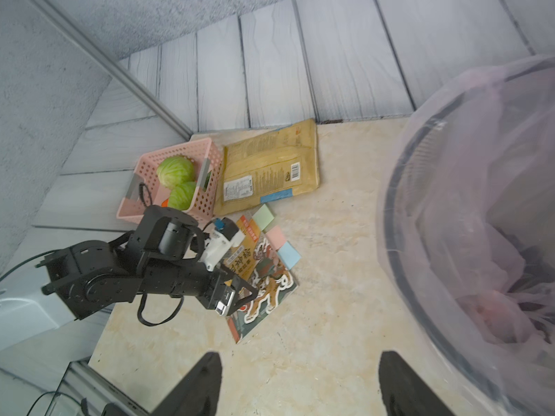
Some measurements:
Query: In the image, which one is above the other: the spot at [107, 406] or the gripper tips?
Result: In the image, the gripper tips are above the spot at [107, 406].
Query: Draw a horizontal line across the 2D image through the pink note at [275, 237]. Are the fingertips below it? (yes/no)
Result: Yes.
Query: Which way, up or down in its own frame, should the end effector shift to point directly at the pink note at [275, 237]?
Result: Move down.
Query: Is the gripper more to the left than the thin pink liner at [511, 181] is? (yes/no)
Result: Yes.
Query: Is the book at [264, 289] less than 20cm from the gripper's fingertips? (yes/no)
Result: No.
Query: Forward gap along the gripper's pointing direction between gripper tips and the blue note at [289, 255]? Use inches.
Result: About 13.6in along the axis.
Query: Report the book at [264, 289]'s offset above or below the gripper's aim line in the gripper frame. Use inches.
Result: Shift 9.9in down.
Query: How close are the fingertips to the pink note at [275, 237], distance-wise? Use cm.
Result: Around 43.0cm, I'd say.
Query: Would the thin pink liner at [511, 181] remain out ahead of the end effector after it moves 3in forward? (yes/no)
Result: Yes.
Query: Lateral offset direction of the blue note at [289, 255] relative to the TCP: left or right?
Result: Easy: left.
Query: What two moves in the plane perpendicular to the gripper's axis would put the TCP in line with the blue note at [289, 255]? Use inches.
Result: Move 1.0in to the left and 7.8in down.
